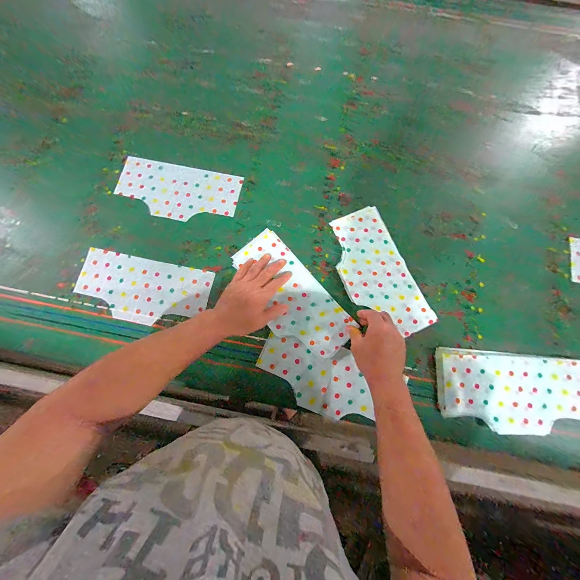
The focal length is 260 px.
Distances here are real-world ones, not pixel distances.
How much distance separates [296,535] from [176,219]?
601 millimetres

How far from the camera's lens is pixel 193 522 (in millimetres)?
245

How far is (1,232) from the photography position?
62.0cm

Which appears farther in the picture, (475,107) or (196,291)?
(475,107)

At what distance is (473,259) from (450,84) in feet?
1.553

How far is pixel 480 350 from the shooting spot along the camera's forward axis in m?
0.532

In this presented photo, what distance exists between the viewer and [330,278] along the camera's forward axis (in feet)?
1.860

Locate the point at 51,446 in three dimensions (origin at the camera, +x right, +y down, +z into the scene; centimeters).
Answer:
(-25.8, 16.9, 28.2)

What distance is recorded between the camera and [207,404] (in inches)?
18.30

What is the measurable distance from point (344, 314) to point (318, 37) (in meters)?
0.772

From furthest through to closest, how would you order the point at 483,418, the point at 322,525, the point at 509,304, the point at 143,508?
the point at 509,304 → the point at 483,418 → the point at 322,525 → the point at 143,508

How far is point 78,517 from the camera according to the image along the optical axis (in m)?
0.217

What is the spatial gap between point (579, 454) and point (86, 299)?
104.2cm

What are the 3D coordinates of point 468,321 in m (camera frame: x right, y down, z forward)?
(0.378, 0.066, 0.553)

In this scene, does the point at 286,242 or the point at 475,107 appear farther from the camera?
the point at 475,107

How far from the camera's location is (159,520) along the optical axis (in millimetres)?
239

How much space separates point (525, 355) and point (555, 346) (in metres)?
0.074

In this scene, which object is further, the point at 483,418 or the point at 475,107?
the point at 475,107

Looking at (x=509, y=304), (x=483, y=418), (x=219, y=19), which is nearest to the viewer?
(x=483, y=418)

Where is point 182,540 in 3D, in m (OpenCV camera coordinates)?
(-0.094, 0.218, 0.227)

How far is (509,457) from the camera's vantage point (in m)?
0.501

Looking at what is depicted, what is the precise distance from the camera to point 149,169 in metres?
0.636

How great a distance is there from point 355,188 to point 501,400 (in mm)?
540
